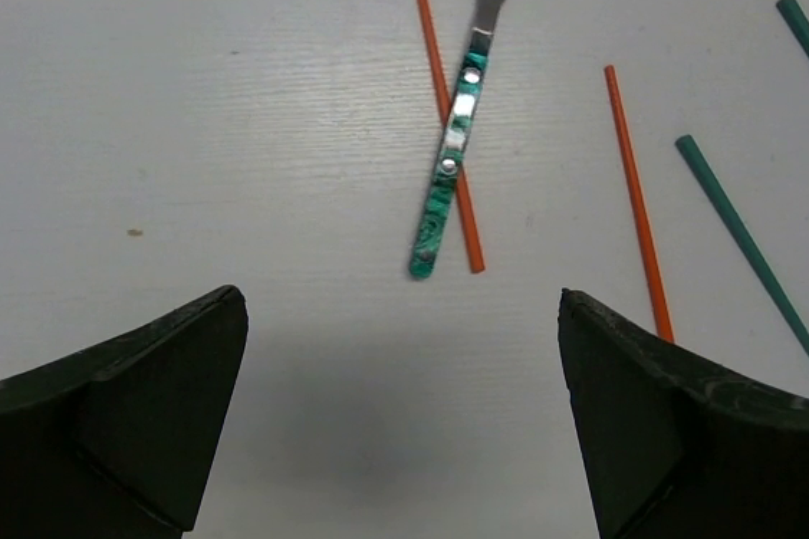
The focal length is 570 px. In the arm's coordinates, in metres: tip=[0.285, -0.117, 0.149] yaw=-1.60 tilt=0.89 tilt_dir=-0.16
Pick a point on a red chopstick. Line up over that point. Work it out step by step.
Red chopstick: at (434, 59)
Where the gripper would land: (370, 268)
Gap right in the image ≈ 0.032 m
Gap up in the image ≈ 0.106 m
Image right, in the arm's axes = (cos(yaw), sin(yaw)) = (cos(-1.60), sin(-1.60)) = (-0.029, -1.000)
Image up, in the arm's axes = (-sin(yaw), cos(yaw)) = (1.000, -0.029)
Move = gap right · image right + gap up · image up = 0.032 · (-0.029, -1.000) + 0.106 · (1.000, -0.029) = (0.105, -0.035) m
Target = tip + move = (0.285, -0.117) + (0.105, -0.035) = (0.390, -0.152) m
Distance to move = √(0.105² + (-0.035)²) = 0.111 m
Lined up to begin with (within 0.02 m)? 0.111 ≥ 0.02, so no
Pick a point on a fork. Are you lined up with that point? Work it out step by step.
Fork: at (460, 131)
Where the gripper would land: (370, 268)
Gap right in the image ≈ 0.043 m
Gap up in the image ≈ 0.068 m
Image right, in the arm's axes = (cos(yaw), sin(yaw)) = (cos(-1.60), sin(-1.60)) = (-0.029, -1.000)
Image up, in the arm's axes = (-sin(yaw), cos(yaw)) = (1.000, -0.029)
Move = gap right · image right + gap up · image up = 0.043 · (-0.029, -1.000) + 0.068 · (1.000, -0.029) = (0.067, -0.045) m
Target = tip + move = (0.285, -0.117) + (0.067, -0.045) = (0.352, -0.162) m
Distance to move = √(0.067² + (-0.045)²) = 0.081 m
Lined up (within 0.02 m)? 0.081 ≥ 0.02, so no
